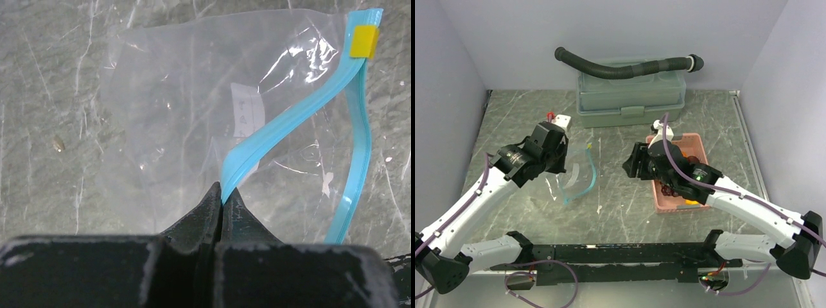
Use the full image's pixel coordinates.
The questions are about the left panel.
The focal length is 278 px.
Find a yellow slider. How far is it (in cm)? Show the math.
Pixel: (364, 41)
Edges: (352, 39), (376, 44)
Size in the image = sqrt((376 - 352)^2 + (44 - 39)^2) = 25 px
Physical size: about 1.1 cm
Depth = focal length * physical size / size in the image = 278 * 1.1 / 25 = 12.2 cm
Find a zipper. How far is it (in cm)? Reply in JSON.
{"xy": [287, 122], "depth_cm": 12.7}
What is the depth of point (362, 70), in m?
0.133
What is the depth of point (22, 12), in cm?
32.8
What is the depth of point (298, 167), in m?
0.352
